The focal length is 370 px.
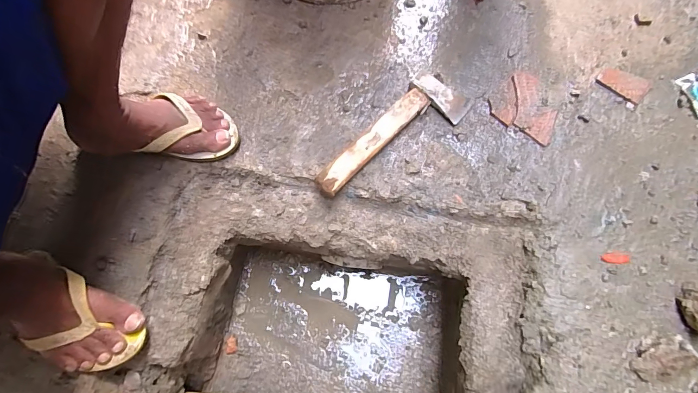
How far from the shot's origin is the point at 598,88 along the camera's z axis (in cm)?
59.9

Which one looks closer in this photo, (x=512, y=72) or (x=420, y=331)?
(x=512, y=72)

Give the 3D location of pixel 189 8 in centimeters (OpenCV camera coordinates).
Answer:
(-28.9, -33.9, 66.9)

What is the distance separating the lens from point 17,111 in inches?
15.07

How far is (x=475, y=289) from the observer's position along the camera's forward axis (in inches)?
21.23

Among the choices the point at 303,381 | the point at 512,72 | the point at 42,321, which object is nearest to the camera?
the point at 42,321

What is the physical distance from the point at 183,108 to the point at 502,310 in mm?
557

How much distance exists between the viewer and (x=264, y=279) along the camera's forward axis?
75.3 centimetres

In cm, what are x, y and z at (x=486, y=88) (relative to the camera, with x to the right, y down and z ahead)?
(22.3, -17.6, 60.1)

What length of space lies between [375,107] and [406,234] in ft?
0.682

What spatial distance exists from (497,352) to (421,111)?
1.206ft

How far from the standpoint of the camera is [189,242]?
56.8 centimetres

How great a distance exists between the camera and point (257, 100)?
1.999 ft

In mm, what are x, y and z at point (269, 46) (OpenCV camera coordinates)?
(-137, -257, 636)

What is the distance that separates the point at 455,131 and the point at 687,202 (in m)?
0.344

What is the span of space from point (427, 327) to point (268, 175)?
0.418 meters

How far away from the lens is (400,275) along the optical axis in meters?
0.739

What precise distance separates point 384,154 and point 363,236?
12.9cm

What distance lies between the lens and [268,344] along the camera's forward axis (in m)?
0.708

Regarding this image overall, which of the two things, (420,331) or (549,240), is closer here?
(549,240)

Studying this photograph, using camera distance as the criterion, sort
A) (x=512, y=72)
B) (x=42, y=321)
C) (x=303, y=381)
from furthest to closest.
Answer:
(x=303, y=381), (x=512, y=72), (x=42, y=321)

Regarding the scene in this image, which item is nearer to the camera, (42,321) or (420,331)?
(42,321)

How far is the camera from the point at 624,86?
0.597m
